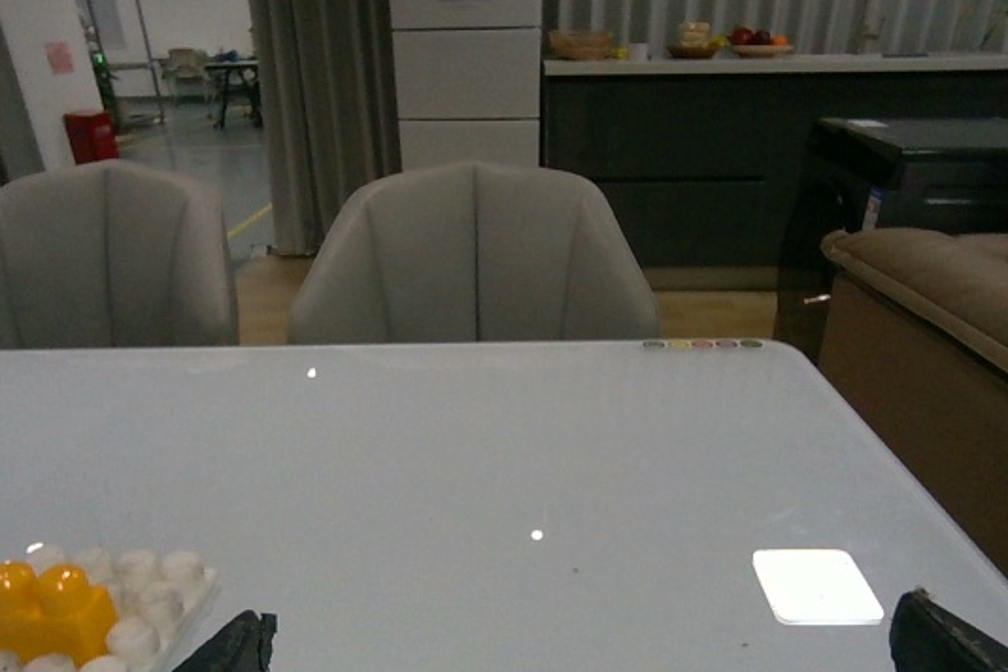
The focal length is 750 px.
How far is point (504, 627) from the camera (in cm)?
47.7
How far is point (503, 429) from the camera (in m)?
0.714
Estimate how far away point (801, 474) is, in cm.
63.6
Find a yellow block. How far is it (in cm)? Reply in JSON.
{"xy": [34, 616], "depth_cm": 41.2}
